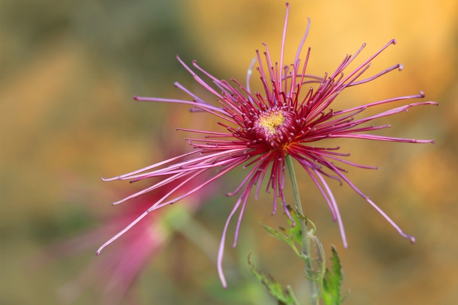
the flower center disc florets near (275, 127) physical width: 1.5 centimeters
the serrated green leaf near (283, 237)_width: 0.7 centimeters
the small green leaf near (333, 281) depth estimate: 25.7 centimeters
